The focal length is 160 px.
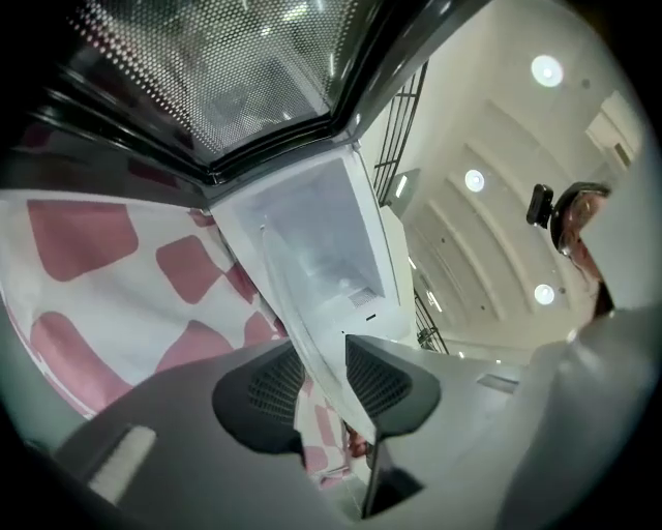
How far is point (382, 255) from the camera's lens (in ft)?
0.912

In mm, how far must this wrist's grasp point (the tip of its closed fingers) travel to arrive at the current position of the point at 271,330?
177

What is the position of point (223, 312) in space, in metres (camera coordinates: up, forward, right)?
(-0.055, 0.160, -0.121)

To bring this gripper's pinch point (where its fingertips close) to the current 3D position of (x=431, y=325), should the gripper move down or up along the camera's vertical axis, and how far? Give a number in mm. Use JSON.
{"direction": "down", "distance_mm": 2165}

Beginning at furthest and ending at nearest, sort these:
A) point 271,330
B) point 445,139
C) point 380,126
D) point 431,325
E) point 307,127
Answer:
point 431,325, point 445,139, point 380,126, point 271,330, point 307,127

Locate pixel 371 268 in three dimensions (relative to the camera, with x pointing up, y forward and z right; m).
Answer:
(-0.008, 0.311, 0.090)

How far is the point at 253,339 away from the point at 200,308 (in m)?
0.087

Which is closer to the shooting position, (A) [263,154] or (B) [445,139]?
(A) [263,154]

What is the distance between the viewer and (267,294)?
0.842ft

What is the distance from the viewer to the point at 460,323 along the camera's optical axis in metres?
5.024

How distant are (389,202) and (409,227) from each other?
2.350 metres

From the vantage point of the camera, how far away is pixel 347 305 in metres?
0.357

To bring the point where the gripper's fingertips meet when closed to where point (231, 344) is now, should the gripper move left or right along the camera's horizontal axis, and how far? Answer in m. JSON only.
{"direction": "left", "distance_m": 0.113}

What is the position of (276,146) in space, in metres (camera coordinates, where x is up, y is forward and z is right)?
(0.127, 0.140, -0.054)

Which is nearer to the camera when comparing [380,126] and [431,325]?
[380,126]

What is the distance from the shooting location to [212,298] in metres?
0.152

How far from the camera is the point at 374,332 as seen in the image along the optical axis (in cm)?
32.5

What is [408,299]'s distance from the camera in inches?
134.74

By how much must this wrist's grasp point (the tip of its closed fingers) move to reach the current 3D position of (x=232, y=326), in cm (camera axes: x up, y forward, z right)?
(-1.9, 5.1, -12.0)

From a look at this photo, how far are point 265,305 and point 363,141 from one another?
9.414ft

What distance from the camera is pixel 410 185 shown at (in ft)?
13.450

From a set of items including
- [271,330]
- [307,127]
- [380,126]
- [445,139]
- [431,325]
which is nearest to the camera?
[307,127]

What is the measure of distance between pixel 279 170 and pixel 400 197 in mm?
5269

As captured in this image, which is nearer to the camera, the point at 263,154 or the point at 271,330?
the point at 263,154

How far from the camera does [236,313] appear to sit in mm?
181

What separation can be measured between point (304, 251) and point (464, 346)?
723.4cm

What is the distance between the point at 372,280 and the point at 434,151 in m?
4.869
